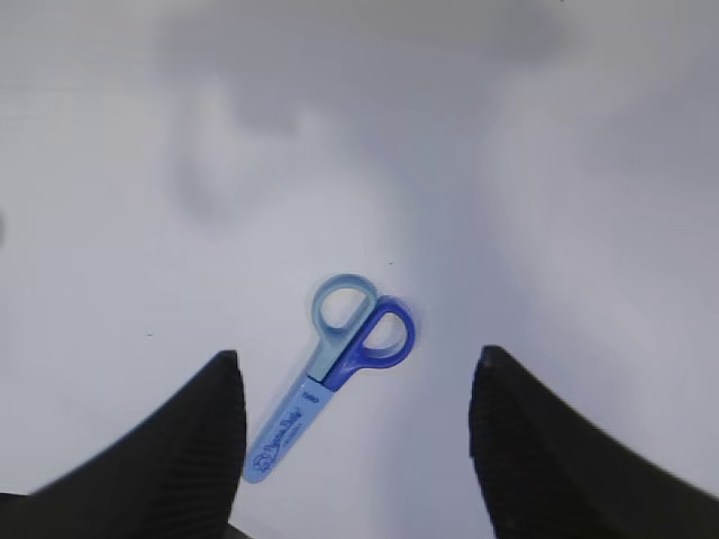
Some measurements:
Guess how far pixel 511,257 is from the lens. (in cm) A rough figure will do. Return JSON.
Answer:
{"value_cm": 27}
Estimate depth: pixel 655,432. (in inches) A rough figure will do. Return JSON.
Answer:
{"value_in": 12}
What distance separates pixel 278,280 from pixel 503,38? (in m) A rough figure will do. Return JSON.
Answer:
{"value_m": 0.15}
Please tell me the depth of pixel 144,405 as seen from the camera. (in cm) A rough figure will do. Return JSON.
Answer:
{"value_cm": 28}
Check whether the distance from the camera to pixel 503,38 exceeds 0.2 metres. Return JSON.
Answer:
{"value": true}
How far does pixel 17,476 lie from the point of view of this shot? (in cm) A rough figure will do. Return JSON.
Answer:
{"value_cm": 29}
